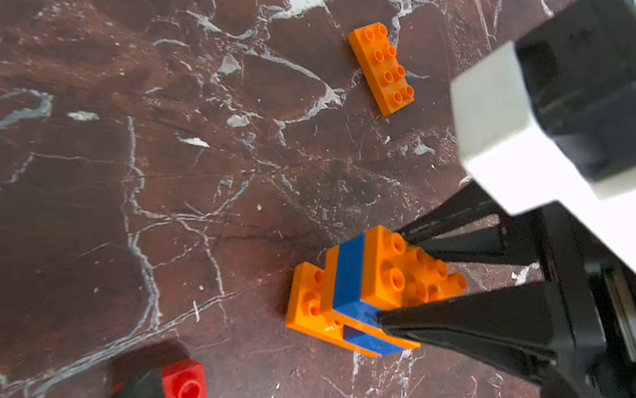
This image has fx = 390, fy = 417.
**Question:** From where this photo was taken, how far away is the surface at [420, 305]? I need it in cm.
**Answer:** about 16.5 cm

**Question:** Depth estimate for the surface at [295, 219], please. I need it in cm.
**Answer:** about 23.8 cm

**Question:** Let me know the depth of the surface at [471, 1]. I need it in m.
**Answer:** about 0.397 m

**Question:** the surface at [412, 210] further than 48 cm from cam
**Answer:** nope

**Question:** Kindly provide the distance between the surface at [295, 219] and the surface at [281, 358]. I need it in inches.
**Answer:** about 2.8 in

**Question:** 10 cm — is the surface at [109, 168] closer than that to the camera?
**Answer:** nope

